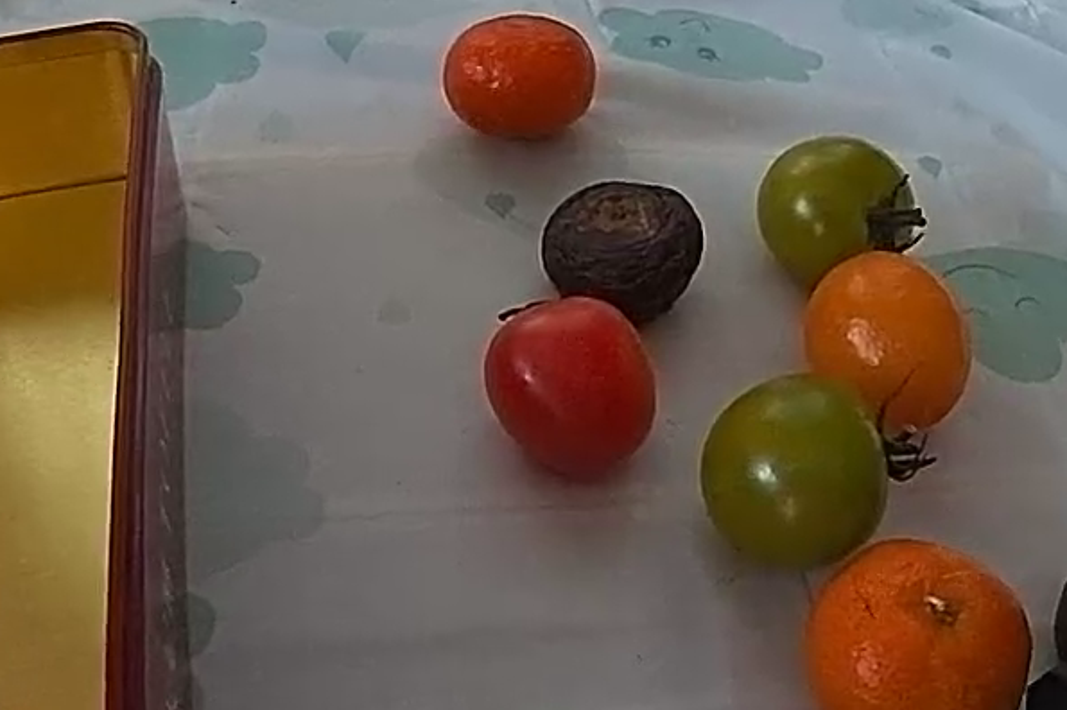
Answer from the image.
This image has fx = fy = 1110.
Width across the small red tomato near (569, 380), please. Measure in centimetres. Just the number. 3.0
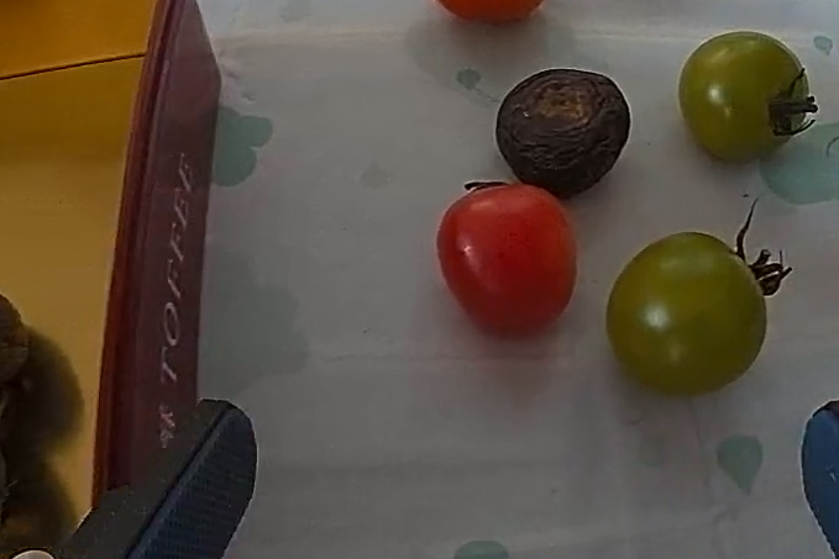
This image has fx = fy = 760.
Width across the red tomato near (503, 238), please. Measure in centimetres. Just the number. 3.0
